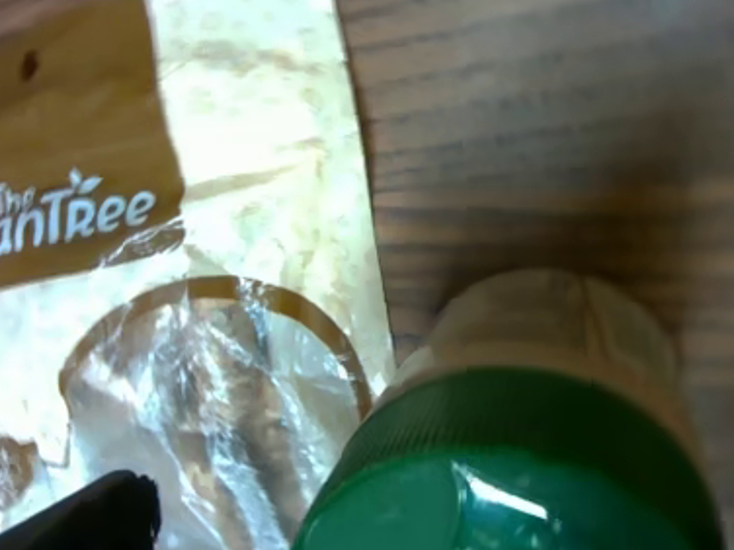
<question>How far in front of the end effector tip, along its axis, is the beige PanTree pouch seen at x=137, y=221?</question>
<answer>Around 7.2 centimetres forward.</answer>
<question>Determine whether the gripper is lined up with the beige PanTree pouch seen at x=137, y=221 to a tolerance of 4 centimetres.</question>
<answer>No.</answer>
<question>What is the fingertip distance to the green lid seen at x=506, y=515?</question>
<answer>Approximately 2.2 centimetres.</answer>
